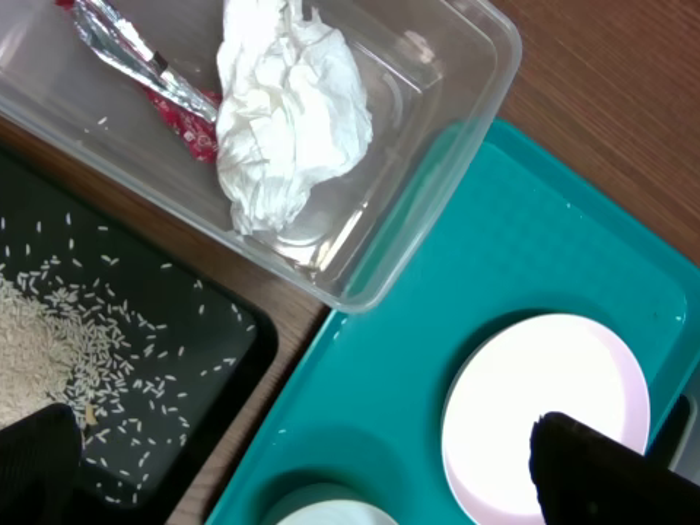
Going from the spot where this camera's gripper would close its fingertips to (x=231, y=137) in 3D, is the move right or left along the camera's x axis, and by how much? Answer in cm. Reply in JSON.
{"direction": "left", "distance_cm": 6.4}

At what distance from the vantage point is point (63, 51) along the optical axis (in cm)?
29.2

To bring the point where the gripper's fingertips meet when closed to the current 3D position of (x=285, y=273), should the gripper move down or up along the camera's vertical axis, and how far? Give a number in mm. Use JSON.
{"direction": "up", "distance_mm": 27}

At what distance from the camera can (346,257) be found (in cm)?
35.4

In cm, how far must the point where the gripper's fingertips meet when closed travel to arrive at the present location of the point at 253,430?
27.3

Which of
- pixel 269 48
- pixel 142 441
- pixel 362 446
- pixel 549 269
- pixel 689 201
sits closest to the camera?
pixel 269 48

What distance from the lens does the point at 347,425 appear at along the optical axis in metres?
0.365

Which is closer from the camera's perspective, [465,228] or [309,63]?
[309,63]

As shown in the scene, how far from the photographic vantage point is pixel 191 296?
326mm

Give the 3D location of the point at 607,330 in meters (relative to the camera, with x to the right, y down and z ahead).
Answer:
(0.208, 0.055, 0.402)

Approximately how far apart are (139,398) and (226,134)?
192 millimetres

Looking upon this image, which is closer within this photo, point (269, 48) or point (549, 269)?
point (269, 48)

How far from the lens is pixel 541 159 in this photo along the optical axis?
38.5 cm

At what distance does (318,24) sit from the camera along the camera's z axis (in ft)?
0.966

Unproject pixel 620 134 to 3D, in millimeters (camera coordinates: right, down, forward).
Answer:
(227, -108, 419)

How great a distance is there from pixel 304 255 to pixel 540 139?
217mm

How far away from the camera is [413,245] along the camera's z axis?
0.848 ft

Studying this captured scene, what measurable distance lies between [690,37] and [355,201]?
0.334 metres

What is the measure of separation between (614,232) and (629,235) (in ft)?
0.039

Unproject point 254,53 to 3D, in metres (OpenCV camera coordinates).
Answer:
(-0.058, -0.127, 0.284)

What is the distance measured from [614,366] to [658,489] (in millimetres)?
393

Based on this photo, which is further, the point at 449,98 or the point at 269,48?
the point at 449,98

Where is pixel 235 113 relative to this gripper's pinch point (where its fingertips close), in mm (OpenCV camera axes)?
(-61, -126, 190)

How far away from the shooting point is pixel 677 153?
0.435m

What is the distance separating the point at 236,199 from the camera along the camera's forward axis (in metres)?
0.292

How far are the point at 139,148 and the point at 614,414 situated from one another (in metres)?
0.435

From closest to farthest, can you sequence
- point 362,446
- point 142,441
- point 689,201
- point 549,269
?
1. point 142,441
2. point 362,446
3. point 549,269
4. point 689,201
